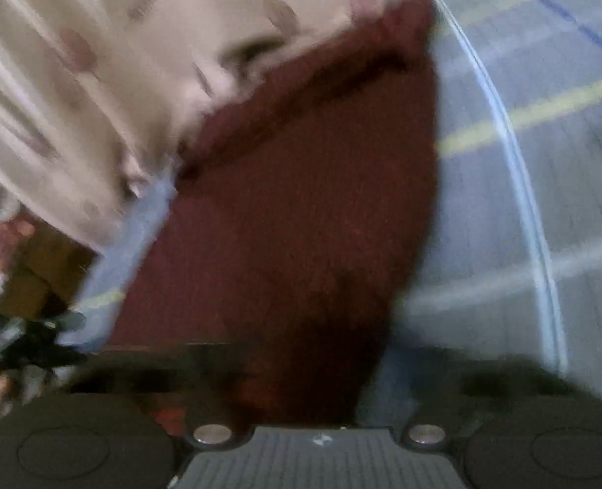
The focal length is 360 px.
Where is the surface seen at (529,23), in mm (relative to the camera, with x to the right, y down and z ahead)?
(215, -212, 249)

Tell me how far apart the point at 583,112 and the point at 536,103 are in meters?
0.039

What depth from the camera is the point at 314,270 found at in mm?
243

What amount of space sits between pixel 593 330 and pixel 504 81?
0.208 metres

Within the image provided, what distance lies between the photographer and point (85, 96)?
2.611 ft

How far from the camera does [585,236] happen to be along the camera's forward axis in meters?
0.133

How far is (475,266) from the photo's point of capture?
17.2cm

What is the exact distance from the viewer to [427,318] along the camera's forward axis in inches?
6.87

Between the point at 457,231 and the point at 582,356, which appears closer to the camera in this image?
the point at 582,356

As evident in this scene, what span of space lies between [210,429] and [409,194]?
0.202m

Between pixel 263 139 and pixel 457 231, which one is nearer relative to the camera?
pixel 457 231

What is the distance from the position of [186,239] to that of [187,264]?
0.050 metres

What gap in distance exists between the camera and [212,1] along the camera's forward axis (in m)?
0.491

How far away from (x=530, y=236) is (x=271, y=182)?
261mm

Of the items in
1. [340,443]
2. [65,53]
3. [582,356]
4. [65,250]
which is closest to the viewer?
[340,443]

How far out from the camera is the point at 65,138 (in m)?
0.773

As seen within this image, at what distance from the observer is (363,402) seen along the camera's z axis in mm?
148

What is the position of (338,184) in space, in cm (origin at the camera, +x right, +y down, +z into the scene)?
(3.0, -4.8, 28.5)

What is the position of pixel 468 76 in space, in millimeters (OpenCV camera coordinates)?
(143, -147, 268)

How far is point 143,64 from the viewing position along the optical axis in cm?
69.2

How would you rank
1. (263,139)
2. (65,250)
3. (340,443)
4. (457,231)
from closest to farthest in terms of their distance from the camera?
(340,443) → (457,231) → (263,139) → (65,250)

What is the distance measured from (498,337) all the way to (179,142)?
0.769m

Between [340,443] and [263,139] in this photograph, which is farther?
[263,139]
